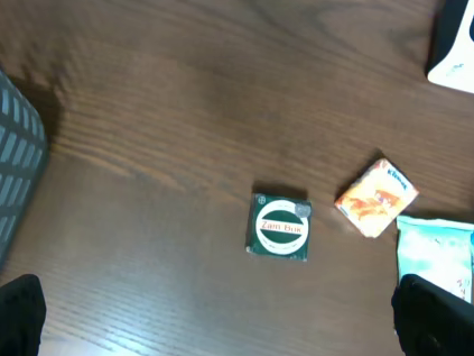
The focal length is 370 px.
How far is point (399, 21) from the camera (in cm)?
45.5
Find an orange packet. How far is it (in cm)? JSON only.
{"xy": [381, 194], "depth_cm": 38.9}
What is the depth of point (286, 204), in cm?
38.5
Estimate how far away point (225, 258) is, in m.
0.401
